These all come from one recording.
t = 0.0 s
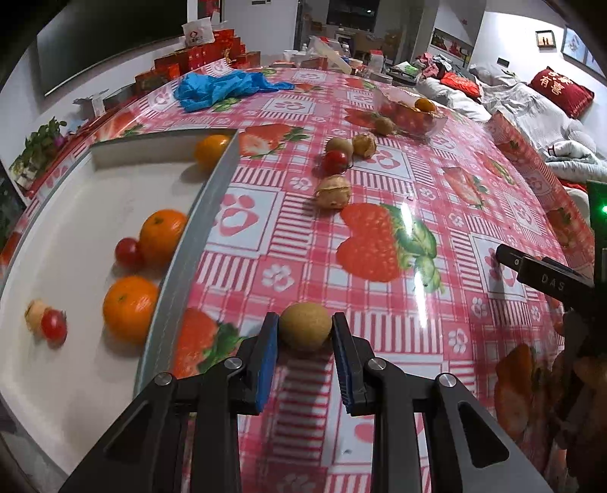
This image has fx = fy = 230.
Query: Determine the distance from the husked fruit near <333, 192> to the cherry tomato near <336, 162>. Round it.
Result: 5 cm
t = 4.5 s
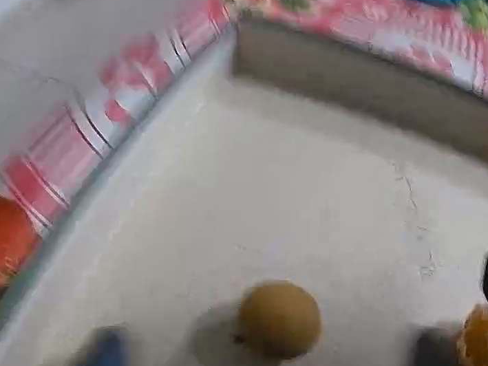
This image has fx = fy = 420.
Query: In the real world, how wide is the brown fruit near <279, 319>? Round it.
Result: 3 cm
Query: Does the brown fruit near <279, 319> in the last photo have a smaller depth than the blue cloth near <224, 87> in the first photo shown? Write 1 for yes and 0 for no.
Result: 1
